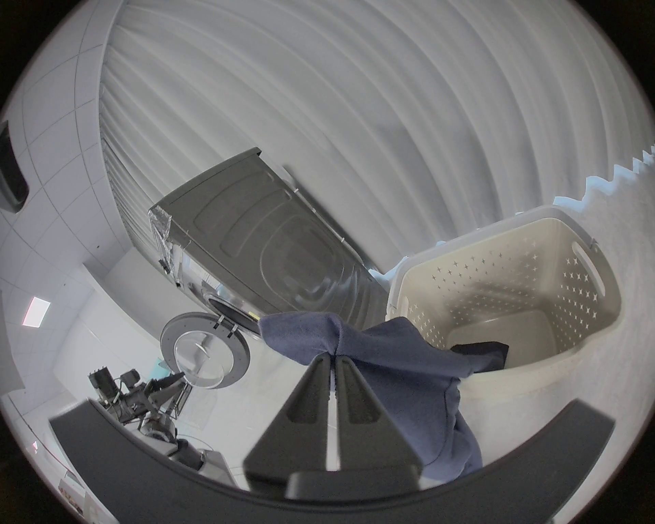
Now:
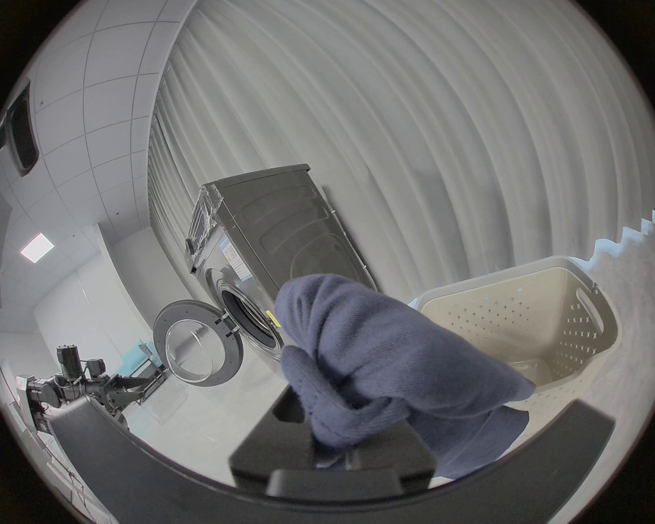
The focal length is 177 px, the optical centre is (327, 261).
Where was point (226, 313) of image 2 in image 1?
[221, 316]
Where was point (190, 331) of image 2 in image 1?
[194, 343]
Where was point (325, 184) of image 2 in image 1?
[284, 161]
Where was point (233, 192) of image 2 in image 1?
[180, 206]
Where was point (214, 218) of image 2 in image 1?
[168, 240]
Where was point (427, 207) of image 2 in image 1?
[397, 163]
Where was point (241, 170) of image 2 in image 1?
[197, 168]
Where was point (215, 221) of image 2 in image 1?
[170, 243]
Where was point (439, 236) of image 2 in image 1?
[416, 191]
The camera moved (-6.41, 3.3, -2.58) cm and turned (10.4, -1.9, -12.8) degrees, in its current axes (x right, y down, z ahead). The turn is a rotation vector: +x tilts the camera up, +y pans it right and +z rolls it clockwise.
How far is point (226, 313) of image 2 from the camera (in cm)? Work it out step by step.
Match in image 1: (221, 316)
Lens distortion: too large to triangulate
Depth by eye ≈ 71.0 cm
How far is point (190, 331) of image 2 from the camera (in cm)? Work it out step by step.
Match in image 1: (194, 343)
Lens distortion: too large to triangulate
Depth by eye ≈ 60.9 cm
